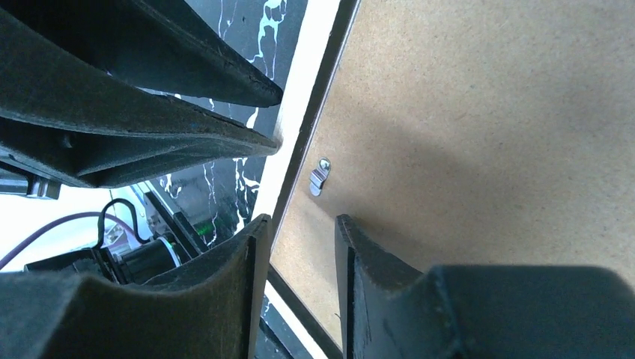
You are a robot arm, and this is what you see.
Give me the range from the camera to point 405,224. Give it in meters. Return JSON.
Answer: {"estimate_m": 0.129}
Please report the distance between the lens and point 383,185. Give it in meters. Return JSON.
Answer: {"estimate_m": 0.131}
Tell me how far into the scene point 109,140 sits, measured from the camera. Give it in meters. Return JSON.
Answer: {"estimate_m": 0.120}
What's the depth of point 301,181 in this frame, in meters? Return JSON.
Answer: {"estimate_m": 0.168}
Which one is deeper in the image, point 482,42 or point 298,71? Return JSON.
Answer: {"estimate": "point 298,71"}
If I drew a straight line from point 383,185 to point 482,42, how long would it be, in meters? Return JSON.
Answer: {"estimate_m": 0.061}
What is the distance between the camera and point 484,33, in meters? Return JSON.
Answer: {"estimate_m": 0.089}
